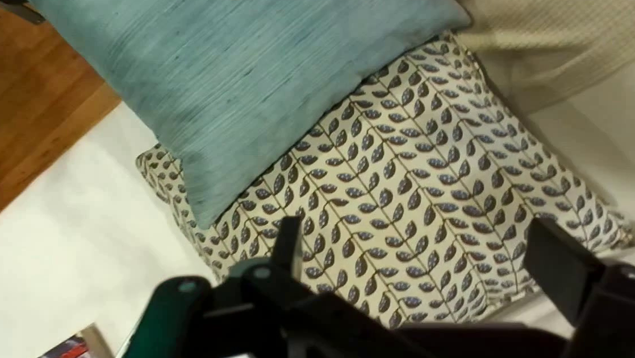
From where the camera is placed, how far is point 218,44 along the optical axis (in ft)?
1.264

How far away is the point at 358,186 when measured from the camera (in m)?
0.439

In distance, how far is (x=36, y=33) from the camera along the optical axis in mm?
1217

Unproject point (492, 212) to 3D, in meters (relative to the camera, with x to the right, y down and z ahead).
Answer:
(0.174, 0.033, 0.407)

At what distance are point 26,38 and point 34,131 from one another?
0.862 ft

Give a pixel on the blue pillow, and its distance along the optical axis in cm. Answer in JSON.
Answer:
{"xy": [239, 79], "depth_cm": 39.3}

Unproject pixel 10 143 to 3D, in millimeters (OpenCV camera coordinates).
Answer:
(-869, -99, 1220)

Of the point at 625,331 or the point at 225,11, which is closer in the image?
the point at 625,331

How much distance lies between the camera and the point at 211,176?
0.429m

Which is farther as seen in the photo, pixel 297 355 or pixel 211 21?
pixel 211 21

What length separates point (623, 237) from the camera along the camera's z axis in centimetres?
47.0

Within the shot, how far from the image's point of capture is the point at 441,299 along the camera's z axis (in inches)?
15.28

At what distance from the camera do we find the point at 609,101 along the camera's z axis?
48.1cm

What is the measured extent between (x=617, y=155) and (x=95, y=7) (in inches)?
23.60

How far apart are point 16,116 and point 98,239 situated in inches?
32.10

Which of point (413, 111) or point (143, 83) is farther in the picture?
point (413, 111)

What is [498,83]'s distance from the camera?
0.570m

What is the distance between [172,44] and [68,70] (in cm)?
100.2
